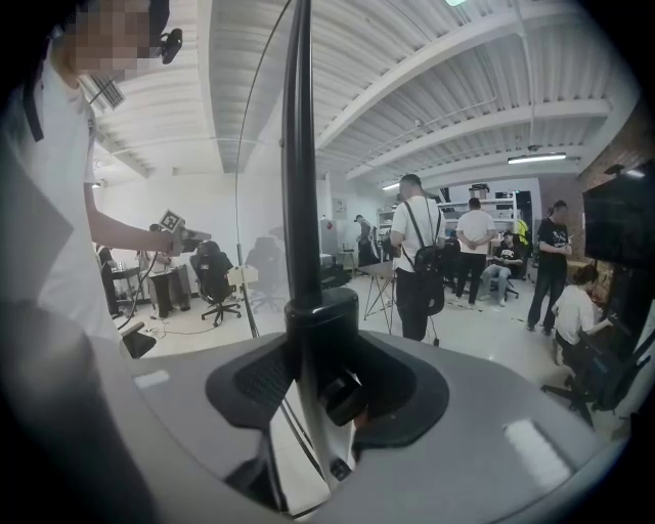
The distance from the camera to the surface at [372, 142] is 2.48 metres.
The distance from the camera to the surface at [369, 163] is 3.26 metres.
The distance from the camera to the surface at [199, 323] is 1.79 metres.
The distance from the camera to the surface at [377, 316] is 2.03 metres.
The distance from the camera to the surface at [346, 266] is 4.08 metres.
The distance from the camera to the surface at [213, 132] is 1.50 metres.
